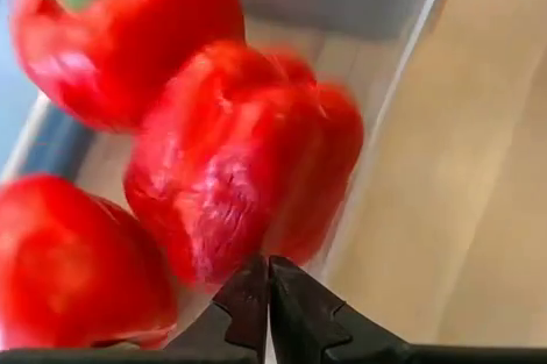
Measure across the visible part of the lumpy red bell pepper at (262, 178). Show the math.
Actual span ≈ 6.7 cm
Edges: (144, 125), (336, 212)
Span in pixels = √((336 − 144)² + (212 − 125)²) = 211 px
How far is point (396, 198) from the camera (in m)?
0.16
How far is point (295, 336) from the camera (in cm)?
7.3
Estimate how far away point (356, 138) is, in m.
0.12
